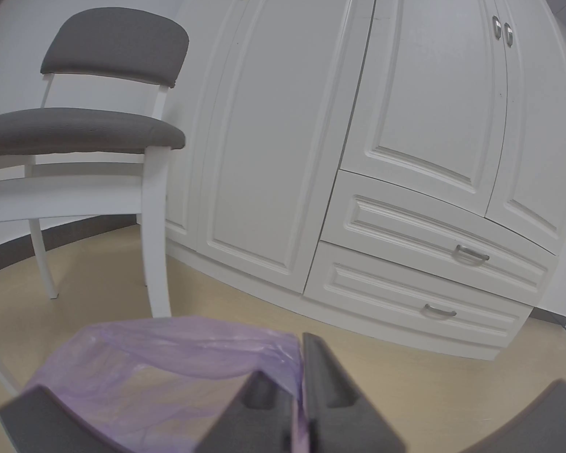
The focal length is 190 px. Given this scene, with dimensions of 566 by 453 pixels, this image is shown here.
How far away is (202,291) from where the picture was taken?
0.578m

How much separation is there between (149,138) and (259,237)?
422 millimetres

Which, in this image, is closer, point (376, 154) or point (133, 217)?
point (376, 154)

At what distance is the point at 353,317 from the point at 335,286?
0.400 ft

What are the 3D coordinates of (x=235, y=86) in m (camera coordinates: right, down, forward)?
(-0.141, -0.405, 0.474)

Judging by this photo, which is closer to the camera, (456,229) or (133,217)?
(456,229)

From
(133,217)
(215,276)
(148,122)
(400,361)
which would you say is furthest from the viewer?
(133,217)

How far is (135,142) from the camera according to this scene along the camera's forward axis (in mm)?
134

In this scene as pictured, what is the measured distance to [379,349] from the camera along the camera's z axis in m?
0.450

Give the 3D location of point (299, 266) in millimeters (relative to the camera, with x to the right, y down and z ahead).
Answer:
(46, 112, 520)

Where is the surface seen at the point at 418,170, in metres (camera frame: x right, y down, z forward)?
(0.311, -0.133, 0.369)

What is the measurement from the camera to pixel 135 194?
164mm

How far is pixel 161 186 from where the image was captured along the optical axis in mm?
176

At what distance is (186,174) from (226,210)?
20.2 cm

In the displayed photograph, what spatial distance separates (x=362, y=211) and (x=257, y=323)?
414 millimetres

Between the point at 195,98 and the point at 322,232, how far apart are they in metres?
0.584

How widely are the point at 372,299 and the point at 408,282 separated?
107 millimetres

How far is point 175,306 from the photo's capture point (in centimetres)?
48.5

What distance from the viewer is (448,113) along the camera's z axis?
0.312 meters

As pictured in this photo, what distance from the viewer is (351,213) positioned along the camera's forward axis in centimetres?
44.0

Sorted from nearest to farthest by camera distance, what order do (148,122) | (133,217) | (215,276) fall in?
(148,122) < (215,276) < (133,217)

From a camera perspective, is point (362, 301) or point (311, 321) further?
point (311, 321)

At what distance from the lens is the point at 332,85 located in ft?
1.286
